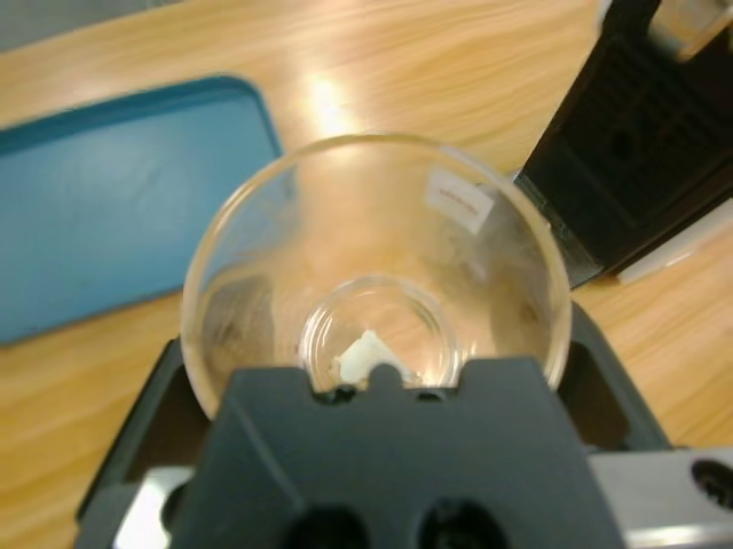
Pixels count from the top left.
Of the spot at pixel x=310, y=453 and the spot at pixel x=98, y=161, the spot at pixel x=98, y=161 is lower.
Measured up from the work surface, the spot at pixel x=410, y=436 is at 14.9 cm.
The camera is 19.9 cm above the work surface.
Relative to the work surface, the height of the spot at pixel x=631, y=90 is 10.3 cm.
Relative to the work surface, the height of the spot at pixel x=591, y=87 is 9.2 cm.
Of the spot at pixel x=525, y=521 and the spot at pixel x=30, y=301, the spot at pixel x=525, y=521 is higher.
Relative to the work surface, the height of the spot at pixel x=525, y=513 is 15.4 cm.
